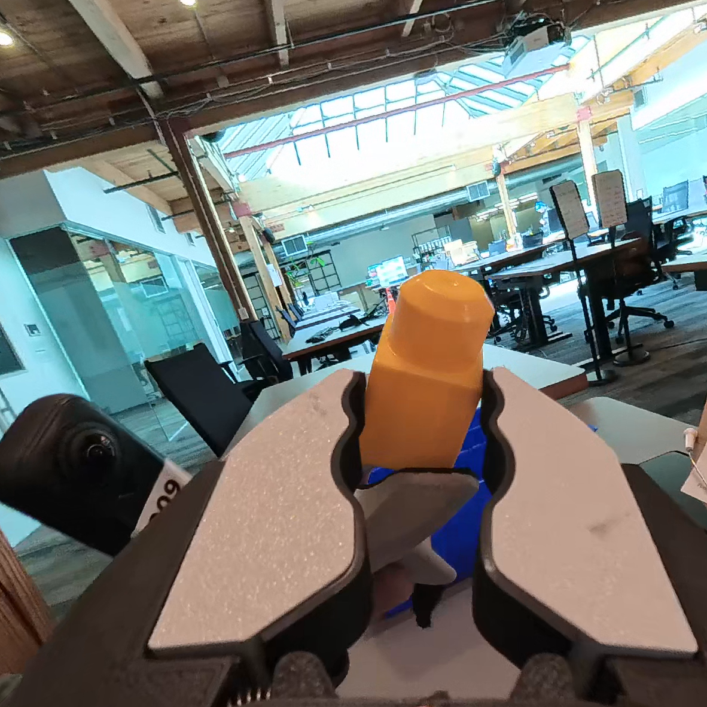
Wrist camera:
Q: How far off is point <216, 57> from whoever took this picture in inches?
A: 202.4 in.
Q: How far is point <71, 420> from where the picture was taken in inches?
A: 7.8 in.
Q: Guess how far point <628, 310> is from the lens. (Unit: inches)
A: 147.2 in.
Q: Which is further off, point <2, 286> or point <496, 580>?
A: Point <2, 286>.
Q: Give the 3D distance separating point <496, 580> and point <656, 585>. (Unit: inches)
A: 0.9 in.
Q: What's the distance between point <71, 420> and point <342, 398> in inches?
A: 5.3 in.
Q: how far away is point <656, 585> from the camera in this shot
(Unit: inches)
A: 2.4 in.
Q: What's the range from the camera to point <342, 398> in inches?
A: 4.4 in.
